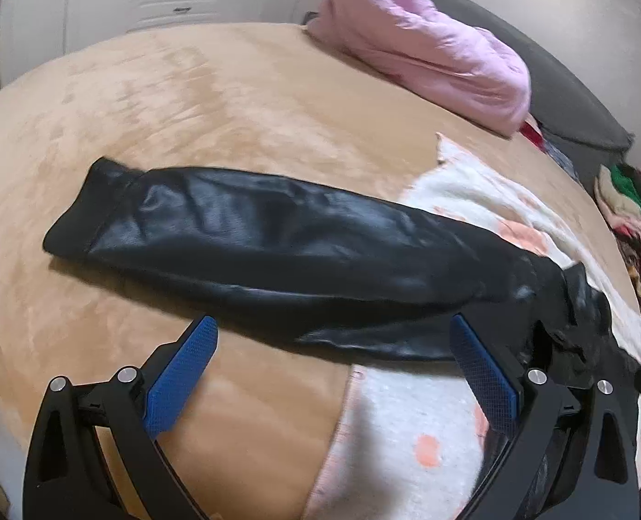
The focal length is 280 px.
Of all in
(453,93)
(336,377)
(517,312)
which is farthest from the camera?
(453,93)

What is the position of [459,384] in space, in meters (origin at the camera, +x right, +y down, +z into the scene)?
(0.110, 0.103, 0.193)

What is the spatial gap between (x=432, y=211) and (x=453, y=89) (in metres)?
0.621

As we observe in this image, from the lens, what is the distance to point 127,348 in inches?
5.21

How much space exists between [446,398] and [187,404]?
0.178 m

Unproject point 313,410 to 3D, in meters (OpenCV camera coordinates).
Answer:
(-0.005, 0.089, 0.151)

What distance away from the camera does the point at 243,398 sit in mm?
142

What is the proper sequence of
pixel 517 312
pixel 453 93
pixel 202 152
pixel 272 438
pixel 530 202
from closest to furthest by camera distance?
pixel 272 438 < pixel 517 312 < pixel 202 152 < pixel 530 202 < pixel 453 93

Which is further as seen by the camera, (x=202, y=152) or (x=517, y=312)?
(x=202, y=152)

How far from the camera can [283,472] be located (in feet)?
0.399

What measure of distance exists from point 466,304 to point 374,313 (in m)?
0.092

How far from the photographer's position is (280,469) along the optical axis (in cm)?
12.2

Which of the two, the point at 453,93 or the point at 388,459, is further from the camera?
the point at 453,93

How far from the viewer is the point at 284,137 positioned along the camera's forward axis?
32.2 cm

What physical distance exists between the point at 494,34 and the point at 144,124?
6.773 feet

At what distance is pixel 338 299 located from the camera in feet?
0.581

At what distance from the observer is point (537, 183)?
65.6cm

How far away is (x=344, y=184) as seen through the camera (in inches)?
11.83

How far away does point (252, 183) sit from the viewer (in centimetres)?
22.9

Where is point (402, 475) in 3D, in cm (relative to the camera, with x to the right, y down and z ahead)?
(5.0, 14.0, 13.6)

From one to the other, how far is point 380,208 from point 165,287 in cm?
19.7

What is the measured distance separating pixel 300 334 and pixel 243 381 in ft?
0.150
